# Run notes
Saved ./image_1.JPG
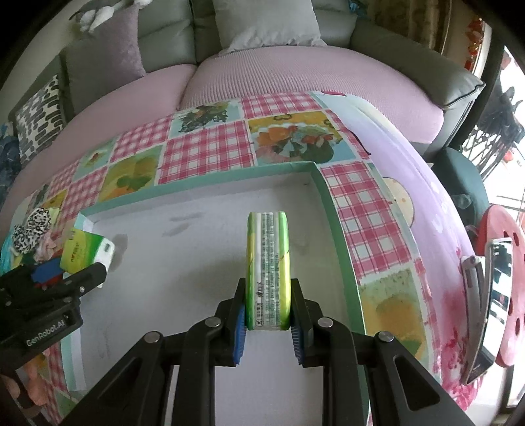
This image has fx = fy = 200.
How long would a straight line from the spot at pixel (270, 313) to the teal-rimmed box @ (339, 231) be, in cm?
8.4 cm
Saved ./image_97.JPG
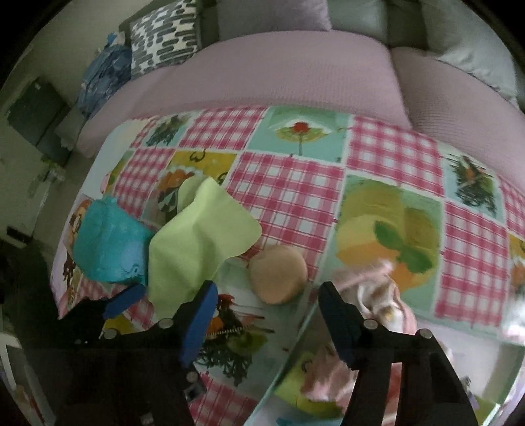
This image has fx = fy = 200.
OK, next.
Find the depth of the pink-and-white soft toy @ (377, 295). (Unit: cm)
10.5 cm
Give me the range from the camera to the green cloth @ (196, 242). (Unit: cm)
19.4 cm
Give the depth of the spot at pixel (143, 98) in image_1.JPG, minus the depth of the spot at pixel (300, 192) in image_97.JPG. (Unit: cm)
19.1 cm
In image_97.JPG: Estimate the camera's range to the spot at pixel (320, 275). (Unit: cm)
16.5 cm
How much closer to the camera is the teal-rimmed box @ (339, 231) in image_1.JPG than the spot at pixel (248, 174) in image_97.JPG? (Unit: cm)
7.7 cm
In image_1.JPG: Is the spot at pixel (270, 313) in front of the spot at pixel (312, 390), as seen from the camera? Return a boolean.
true
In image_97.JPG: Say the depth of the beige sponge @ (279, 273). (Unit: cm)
15.8 cm
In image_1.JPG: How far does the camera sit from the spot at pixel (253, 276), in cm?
9.4 cm
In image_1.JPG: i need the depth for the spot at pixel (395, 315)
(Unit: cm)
13.1 cm
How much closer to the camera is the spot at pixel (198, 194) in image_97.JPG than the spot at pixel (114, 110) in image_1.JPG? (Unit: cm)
17.2 cm
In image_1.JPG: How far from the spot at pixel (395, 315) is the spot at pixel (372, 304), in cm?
2.5 cm
